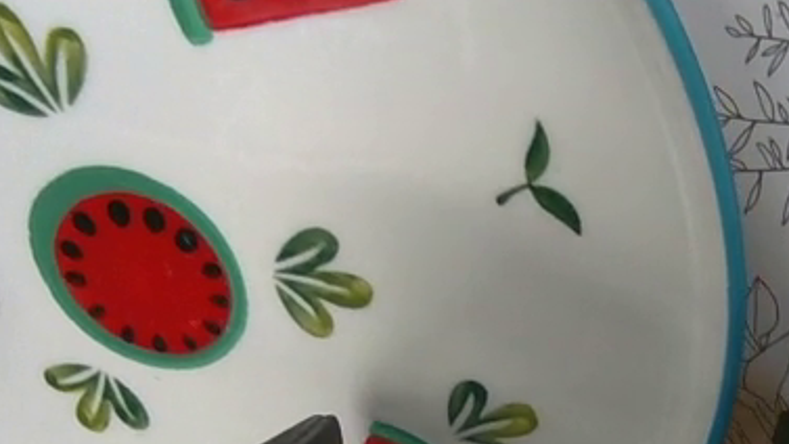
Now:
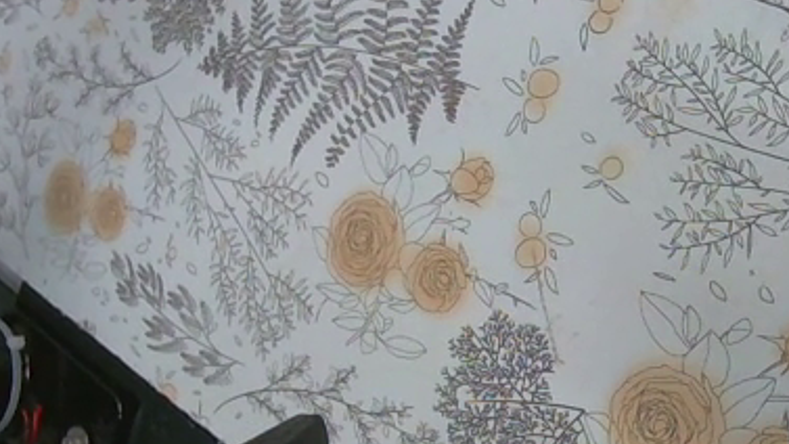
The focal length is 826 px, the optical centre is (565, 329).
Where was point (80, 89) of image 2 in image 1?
out of view
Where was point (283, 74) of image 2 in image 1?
out of view
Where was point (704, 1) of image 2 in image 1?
out of view
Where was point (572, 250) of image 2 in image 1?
hidden
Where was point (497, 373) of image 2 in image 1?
hidden
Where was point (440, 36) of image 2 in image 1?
out of view
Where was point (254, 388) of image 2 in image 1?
hidden
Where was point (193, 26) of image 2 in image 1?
out of view
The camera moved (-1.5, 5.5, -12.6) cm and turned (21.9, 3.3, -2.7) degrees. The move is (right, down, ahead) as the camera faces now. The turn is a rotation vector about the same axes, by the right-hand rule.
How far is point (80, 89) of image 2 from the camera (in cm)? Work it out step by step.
In image 1: out of view, so can't triangulate
Estimated depth ~ 43.4 cm
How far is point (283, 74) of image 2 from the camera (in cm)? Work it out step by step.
In image 1: out of view, so can't triangulate
Estimated depth ~ 36.0 cm
